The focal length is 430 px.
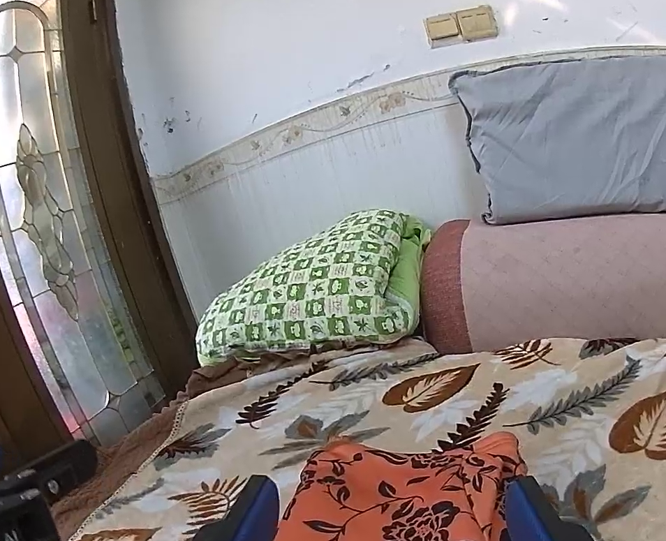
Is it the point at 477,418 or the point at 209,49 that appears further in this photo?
the point at 209,49

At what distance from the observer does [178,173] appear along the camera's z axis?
54.98 inches

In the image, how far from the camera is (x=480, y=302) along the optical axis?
0.771 metres

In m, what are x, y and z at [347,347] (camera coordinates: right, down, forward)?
(0.027, 0.146, 0.801)

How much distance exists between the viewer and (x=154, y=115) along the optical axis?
1371 mm

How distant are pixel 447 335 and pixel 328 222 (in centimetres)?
53.4

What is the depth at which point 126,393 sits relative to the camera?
1141 mm

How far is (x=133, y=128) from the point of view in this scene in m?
1.286

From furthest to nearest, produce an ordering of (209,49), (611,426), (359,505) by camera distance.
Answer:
(209,49)
(611,426)
(359,505)

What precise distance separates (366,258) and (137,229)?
824mm

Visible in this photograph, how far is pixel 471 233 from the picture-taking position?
87.7 cm

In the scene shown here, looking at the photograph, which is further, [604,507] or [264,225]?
[264,225]

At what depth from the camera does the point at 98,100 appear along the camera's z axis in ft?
3.892

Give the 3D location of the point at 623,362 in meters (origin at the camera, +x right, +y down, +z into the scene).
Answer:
(0.446, 0.123, 0.542)

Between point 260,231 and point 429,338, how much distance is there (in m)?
0.687

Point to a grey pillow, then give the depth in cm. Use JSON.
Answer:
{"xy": [597, 139], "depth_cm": 74.0}

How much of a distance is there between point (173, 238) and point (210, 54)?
62.7 centimetres

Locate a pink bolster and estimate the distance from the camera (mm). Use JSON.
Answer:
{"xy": [603, 283], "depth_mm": 662}

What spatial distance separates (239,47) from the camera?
119.0cm
